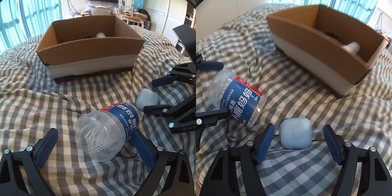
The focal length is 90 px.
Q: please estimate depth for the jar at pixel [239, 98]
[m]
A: 0.104
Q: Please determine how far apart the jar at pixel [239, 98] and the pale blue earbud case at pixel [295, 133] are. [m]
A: 0.090
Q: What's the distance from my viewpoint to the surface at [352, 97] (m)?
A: 0.157
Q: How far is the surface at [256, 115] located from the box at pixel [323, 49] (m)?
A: 0.127
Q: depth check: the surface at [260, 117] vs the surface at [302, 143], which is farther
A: surface at [260, 117]
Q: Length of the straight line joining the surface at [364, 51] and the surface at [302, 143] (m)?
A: 0.283
